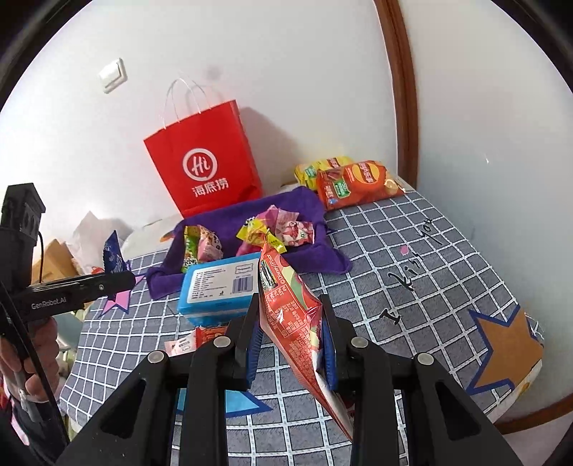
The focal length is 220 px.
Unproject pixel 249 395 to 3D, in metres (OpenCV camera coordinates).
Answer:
(-0.052, 0.186, 0.221)

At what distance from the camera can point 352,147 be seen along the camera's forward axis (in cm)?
60.9

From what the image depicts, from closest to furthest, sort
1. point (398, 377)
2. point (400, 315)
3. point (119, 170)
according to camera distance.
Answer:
point (398, 377), point (400, 315), point (119, 170)

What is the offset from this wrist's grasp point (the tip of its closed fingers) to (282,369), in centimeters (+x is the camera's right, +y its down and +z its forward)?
(-1.2, 12.1, 11.6)

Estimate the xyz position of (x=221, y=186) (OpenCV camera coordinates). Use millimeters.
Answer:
(-170, -138, 504)

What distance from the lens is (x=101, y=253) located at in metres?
0.528

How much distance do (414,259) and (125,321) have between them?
0.570m

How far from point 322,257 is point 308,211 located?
0.444 feet

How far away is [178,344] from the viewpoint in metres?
0.274

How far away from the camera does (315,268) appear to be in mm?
352

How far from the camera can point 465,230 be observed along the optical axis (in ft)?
1.497

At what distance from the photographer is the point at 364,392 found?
52 mm

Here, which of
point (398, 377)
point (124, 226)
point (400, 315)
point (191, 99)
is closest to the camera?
point (398, 377)

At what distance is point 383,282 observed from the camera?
30.6 centimetres

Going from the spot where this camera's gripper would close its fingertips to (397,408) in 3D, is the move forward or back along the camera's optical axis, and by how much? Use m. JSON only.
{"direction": "forward", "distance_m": 0.047}

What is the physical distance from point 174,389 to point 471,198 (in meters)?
0.624

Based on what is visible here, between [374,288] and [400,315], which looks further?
[374,288]

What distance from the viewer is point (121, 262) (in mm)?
173

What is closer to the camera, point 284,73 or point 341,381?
point 341,381

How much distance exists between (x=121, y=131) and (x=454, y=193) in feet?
3.155

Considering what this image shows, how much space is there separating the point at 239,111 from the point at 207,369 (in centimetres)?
59.7

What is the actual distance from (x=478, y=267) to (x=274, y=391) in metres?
0.369

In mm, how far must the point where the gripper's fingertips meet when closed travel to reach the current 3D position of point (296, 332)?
34

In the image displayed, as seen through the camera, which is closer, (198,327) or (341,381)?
(341,381)

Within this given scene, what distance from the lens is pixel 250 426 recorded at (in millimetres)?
193

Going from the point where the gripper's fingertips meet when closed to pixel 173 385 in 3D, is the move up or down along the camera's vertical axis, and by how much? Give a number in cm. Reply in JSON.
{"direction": "down", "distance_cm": 1.7}

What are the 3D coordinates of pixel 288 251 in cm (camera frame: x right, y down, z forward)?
(-0.5, 1.3, 40.1)
